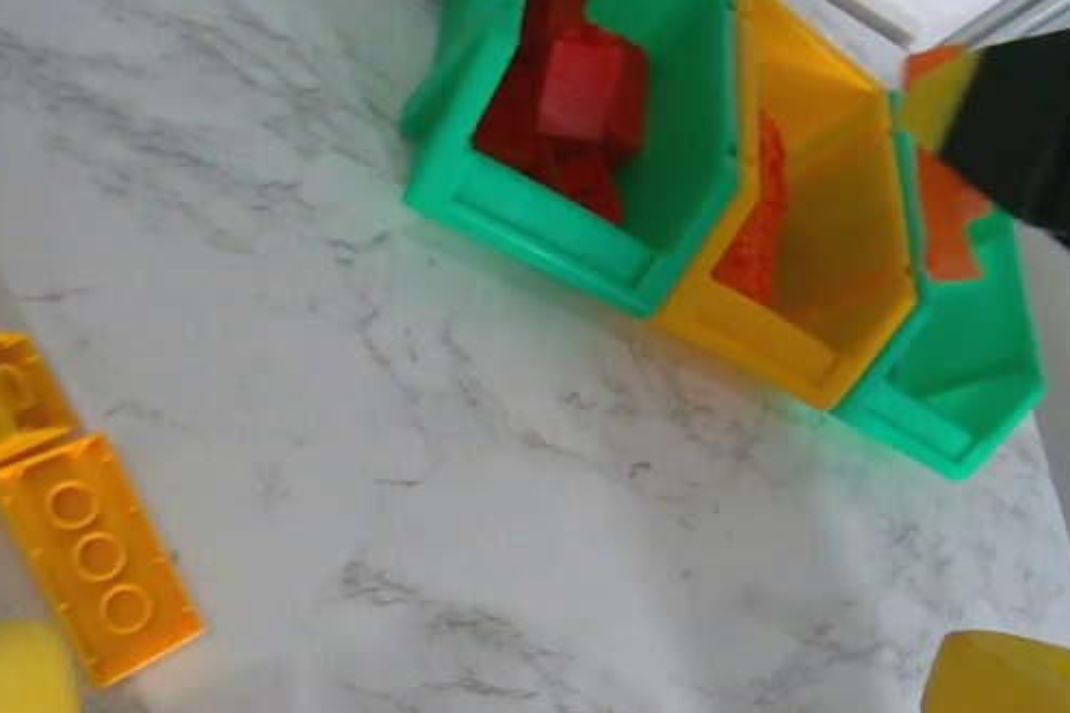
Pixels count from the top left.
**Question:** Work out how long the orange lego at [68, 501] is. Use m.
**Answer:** approx. 0.064 meters

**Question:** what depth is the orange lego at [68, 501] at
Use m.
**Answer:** approx. 0.231 meters

